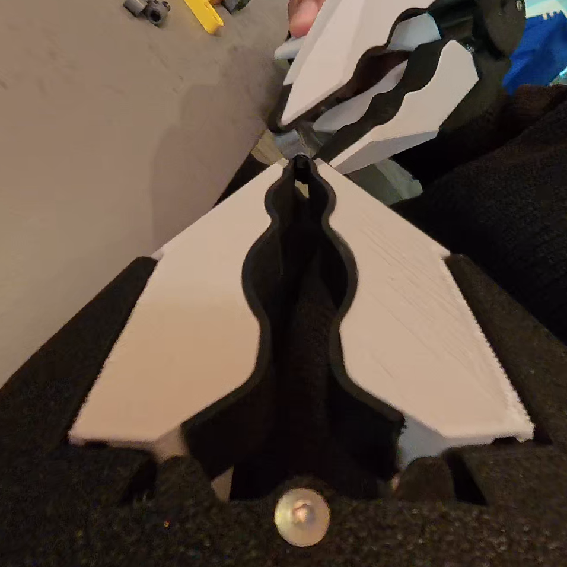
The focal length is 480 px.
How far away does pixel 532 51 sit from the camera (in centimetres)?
142.9

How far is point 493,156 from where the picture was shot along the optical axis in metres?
0.305

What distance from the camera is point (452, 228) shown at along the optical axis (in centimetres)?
28.3

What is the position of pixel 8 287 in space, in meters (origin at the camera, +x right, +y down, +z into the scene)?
(-0.060, -0.001, 0.110)

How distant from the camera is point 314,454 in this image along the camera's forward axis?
0.653 feet

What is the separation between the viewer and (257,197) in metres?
0.113

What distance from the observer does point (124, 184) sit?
14.7 centimetres

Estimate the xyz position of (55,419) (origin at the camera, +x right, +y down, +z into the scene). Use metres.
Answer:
(-0.031, 0.017, 0.071)

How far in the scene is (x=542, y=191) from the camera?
25.3cm

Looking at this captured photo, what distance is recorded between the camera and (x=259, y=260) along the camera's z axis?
9.8 cm

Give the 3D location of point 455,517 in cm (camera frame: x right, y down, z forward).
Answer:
(1.9, 2.4, 5.6)

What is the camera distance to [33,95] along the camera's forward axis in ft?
0.447
